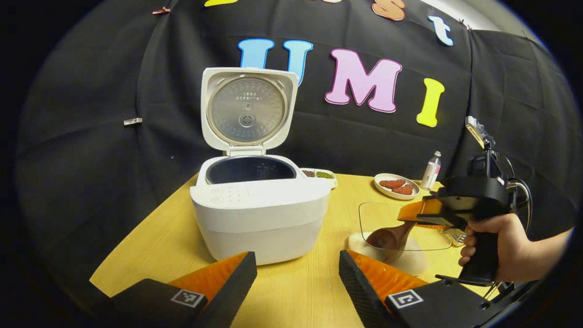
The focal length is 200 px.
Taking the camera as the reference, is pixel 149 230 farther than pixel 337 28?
No

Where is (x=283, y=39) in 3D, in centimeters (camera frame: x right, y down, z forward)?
(-3.9, -62.8, 68.3)

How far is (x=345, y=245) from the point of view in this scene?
0.40m

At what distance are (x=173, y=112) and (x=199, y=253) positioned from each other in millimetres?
761

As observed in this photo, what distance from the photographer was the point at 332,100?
77.7 cm

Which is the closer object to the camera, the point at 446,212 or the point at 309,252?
the point at 446,212

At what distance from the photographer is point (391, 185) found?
702mm

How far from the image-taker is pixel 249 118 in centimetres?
48.6

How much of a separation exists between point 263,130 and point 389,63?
0.72 meters

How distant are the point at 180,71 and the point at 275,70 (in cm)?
61.8

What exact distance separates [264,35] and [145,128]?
751mm

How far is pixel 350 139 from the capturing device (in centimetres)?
83.3

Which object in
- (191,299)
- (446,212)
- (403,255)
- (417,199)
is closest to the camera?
(191,299)

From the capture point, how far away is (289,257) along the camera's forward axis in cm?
32.6

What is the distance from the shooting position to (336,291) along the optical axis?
10.56 inches

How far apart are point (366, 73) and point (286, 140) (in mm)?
510

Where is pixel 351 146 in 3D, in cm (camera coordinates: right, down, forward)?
(27.5, -9.0, 84.4)

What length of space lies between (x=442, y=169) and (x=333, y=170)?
689mm

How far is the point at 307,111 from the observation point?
79.8 cm

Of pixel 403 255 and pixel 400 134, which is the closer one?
pixel 403 255

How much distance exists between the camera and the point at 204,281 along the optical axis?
8.8 cm

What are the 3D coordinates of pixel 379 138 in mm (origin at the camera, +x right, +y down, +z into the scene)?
(411, -138, 826)

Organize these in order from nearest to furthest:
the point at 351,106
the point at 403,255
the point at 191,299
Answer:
the point at 191,299, the point at 403,255, the point at 351,106
